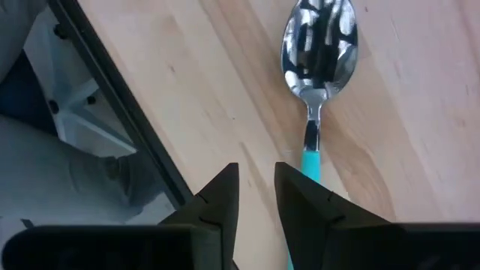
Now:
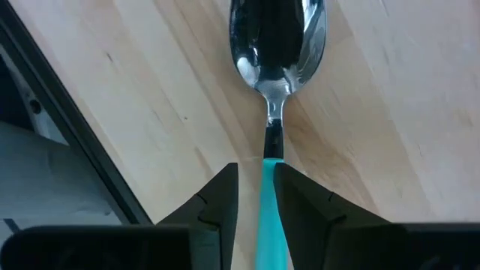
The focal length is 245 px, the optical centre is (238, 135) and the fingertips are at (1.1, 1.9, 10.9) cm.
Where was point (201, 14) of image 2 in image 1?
[251, 38]
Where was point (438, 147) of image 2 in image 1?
[440, 145]
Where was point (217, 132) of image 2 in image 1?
[260, 130]
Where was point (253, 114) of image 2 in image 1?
[292, 116]
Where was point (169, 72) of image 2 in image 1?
[222, 81]
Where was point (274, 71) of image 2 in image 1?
[315, 82]
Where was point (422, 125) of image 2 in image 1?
[427, 127]
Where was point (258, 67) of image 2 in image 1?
[303, 79]
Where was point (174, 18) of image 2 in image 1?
[229, 41]
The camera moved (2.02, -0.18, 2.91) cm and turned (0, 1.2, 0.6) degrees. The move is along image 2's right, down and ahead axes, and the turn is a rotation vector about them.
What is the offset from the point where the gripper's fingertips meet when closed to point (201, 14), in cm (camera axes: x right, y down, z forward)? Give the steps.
Match in image 1: (251, 38)
Lens distortion: small
With the camera's turn undone = (251, 38) rotated by (0, -1.2, -0.6) degrees = (245, 38)
Shift in x = 245 - 201 = 44 px
Pixels from centre = 245 - 238 = 7 px
Depth = (focal length * move right - pixels from centre * move ahead) / shift = (245 * 2.02 - 7 * 2.91) / 44 = (494.9 - 20.37) / 44 = 474.53 / 44 = 10.8 cm
Right of the camera = (x - centre x) * depth / focal length = (201 - 238) * 10.8 / 245 = -1.6 cm
Down from the camera = (y - centre y) * depth / focal length = (14 - 135) * 10.8 / 245 = -5.3 cm
From the fingertips = (right, down, depth) - fingertips = (-1.6, -5.3, 10.8) - (1.1, 1.9, 10.9) = (-2.7, -7.2, -0.1) cm
Would closing now pinch that exact spot? no
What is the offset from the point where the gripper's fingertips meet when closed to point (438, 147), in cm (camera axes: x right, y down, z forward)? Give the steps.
Match in image 1: (440, 145)
Lens distortion: small
With the camera's turn undone = (440, 145) rotated by (0, -1.2, -0.6) degrees = (432, 143)
Shift in x = 432 - 438 = -6 px, too small to triangulate
Depth by eye ≈ 10.2 cm
Right of the camera ≈ 8.5 cm
Down from the camera ≈ 0.5 cm
From the fingertips = (right, down, depth) - fingertips = (8.5, 0.5, 10.2) - (1.1, 1.9, 10.9) = (7.4, -1.4, -0.7) cm
Would closing now pinch that exact spot? no
